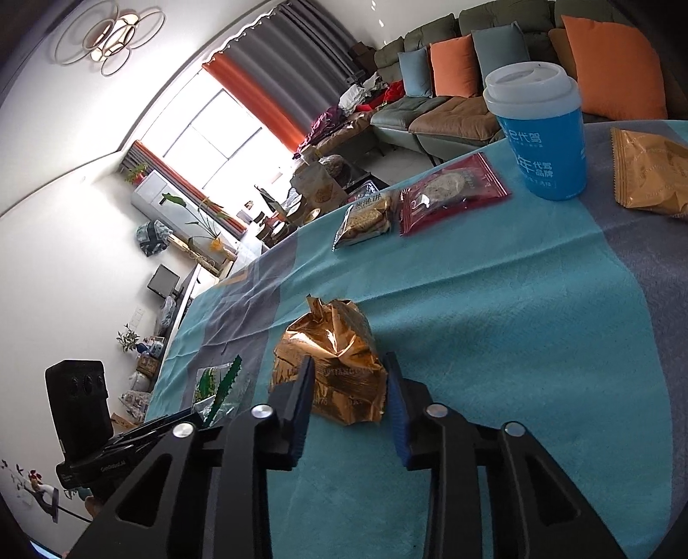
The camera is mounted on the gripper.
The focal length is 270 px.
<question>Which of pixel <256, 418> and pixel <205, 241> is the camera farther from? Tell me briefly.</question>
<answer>Between pixel <205, 241> and pixel <256, 418>, the one that lies farther from the camera is pixel <205, 241>.</answer>
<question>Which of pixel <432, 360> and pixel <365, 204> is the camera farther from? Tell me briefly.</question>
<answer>Between pixel <365, 204> and pixel <432, 360>, the one that lies farther from the camera is pixel <365, 204>.</answer>
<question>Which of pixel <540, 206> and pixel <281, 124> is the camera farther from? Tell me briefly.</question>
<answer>Between pixel <281, 124> and pixel <540, 206>, the one that lies farther from the camera is pixel <281, 124>.</answer>
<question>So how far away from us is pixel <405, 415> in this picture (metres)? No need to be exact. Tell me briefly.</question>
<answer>In camera coordinates, pixel <405, 415> has a depth of 0.08 meters.</answer>
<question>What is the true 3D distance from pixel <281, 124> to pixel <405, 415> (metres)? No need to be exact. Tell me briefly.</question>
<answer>Taking depth into account, pixel <281, 124> and pixel <405, 415> are 3.66 meters apart.</answer>
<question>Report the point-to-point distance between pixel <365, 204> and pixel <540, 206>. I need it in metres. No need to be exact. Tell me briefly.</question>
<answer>The actual distance between pixel <365, 204> and pixel <540, 206> is close to 0.14 meters.</answer>
